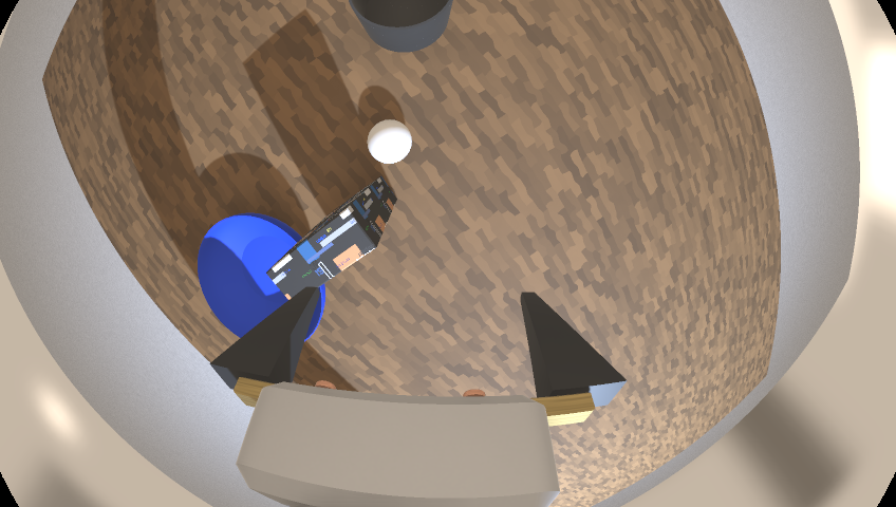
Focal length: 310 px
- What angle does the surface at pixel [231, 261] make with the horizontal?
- 31 degrees
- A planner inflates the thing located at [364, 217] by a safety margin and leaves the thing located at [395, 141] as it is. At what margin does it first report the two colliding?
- 16 millimeters
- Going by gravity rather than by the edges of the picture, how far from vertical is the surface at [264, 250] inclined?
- 90 degrees
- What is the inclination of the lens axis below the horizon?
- 68 degrees
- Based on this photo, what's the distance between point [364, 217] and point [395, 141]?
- 95 millimeters
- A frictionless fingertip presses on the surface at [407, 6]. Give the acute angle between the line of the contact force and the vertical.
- 0 degrees
